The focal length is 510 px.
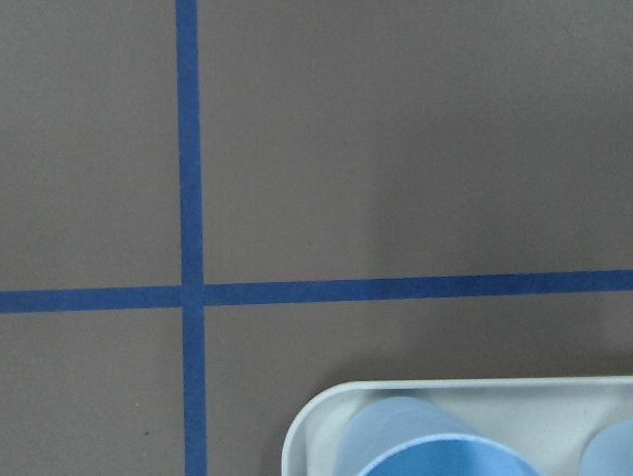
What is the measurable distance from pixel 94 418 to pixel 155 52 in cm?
17.1

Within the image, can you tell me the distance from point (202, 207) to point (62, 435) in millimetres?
122

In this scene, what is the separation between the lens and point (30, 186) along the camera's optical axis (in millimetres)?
236

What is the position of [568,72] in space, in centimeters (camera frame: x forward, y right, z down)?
(24.7, 12.1, -7.9)

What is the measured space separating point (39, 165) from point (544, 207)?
9.32 inches

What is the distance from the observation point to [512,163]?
0.800 feet

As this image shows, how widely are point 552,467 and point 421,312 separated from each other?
94 mm

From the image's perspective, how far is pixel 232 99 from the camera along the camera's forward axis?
241 millimetres

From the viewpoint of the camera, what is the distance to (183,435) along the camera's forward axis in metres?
0.232

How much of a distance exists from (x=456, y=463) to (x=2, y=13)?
29.2 centimetres

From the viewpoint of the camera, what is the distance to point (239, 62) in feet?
0.793

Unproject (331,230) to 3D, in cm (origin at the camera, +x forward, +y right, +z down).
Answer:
(23.9, 0.7, -0.3)

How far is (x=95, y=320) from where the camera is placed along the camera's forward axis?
0.766ft

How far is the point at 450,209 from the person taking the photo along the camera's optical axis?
0.242 m

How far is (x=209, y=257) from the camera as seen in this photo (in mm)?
237

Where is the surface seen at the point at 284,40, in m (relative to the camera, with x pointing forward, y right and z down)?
(0.243, -0.015, -0.093)

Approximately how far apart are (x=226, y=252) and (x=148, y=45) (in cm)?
10.4

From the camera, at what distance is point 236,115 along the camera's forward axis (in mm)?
240
